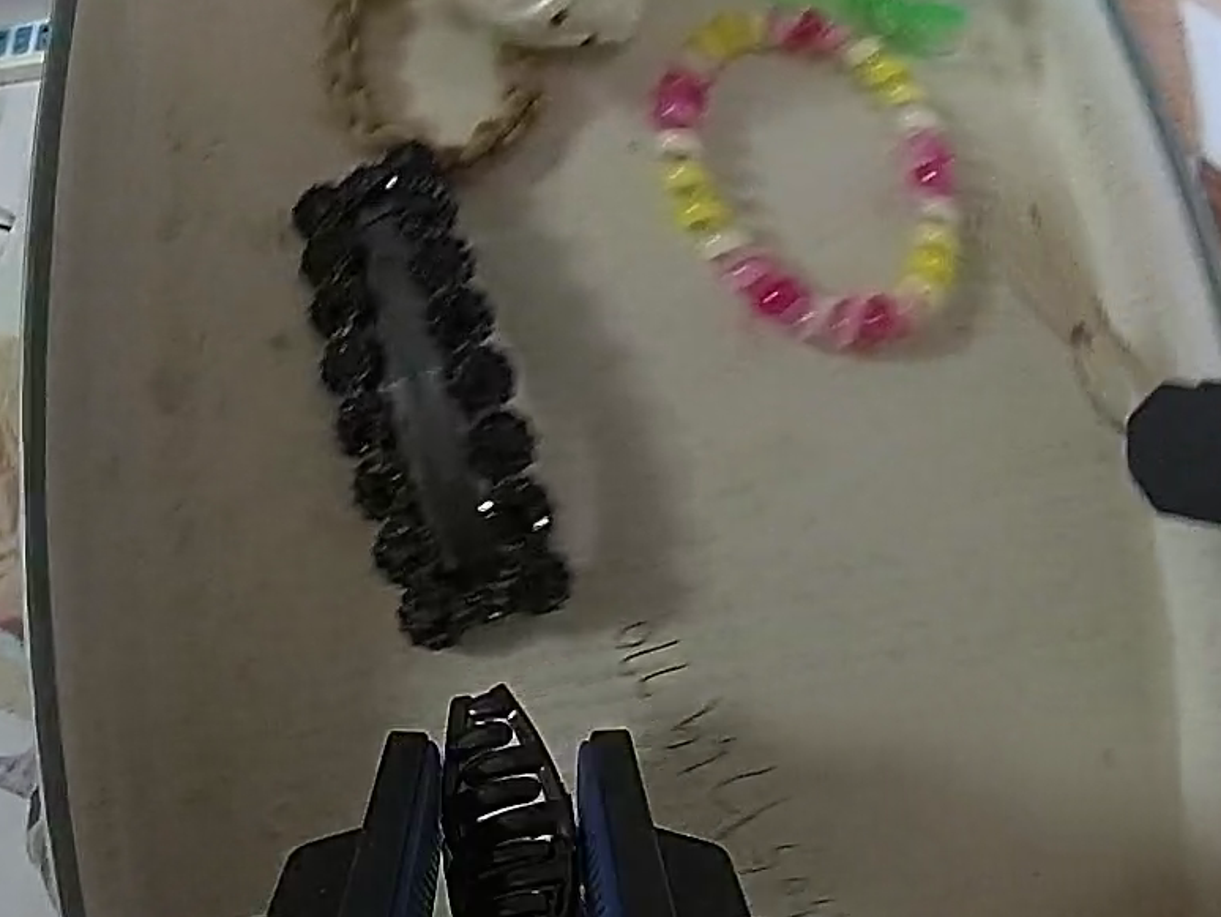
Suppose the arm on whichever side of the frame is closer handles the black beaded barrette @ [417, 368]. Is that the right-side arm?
no
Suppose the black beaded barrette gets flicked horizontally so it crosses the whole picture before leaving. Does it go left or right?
right
